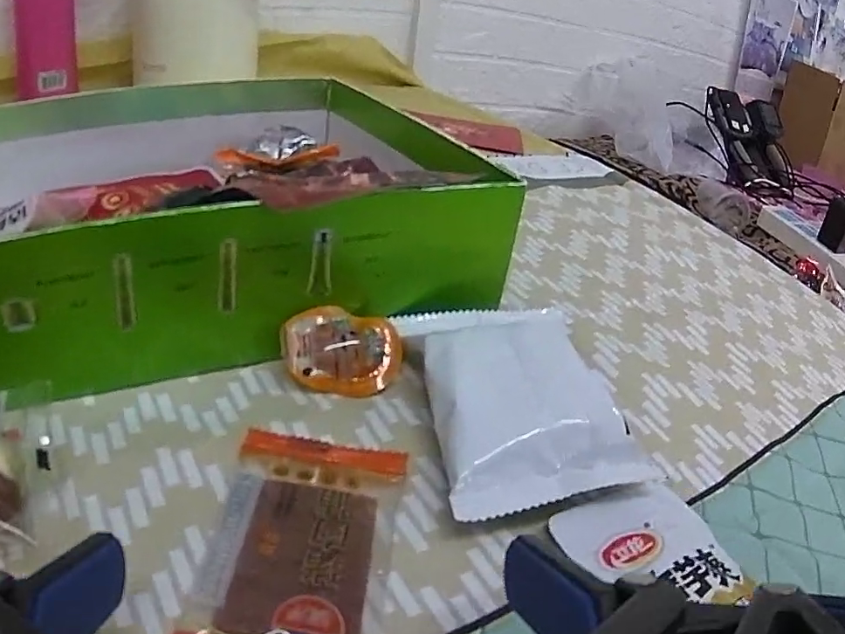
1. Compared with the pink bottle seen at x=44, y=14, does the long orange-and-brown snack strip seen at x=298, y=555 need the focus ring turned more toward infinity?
no
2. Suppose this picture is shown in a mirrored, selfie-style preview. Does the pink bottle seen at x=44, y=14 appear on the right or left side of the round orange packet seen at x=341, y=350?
right
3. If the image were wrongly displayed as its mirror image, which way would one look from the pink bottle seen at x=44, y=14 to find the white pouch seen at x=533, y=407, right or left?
left
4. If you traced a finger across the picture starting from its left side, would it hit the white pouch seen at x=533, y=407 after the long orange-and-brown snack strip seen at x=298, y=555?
yes
